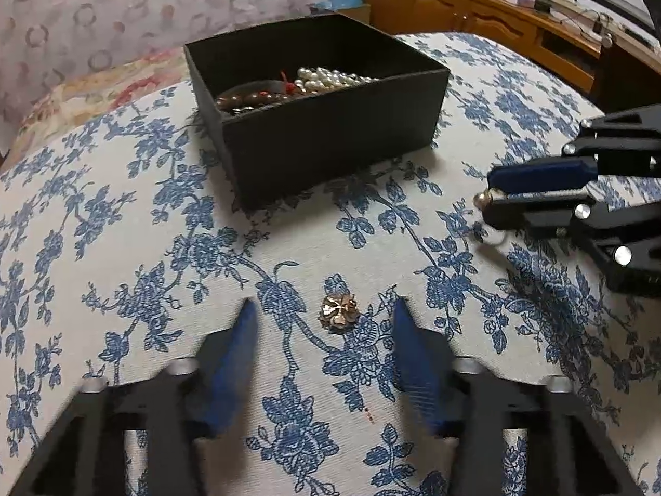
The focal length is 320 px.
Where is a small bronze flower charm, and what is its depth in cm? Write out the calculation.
Position in the image: (339, 310)
Endpoints: (320, 312), (358, 312)
Apparent size = 358 - 320 = 38 px
True size ≈ 1.6 cm
Distance from the camera = focal length × true size / apparent size = 320 × 1.6 / 38 = 13.5 cm
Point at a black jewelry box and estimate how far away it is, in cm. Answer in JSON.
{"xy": [278, 151], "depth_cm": 14.2}
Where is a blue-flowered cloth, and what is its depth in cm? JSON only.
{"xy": [114, 247], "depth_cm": 14.8}
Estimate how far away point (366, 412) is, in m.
0.104
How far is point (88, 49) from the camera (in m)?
1.279
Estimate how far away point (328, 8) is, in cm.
156.5
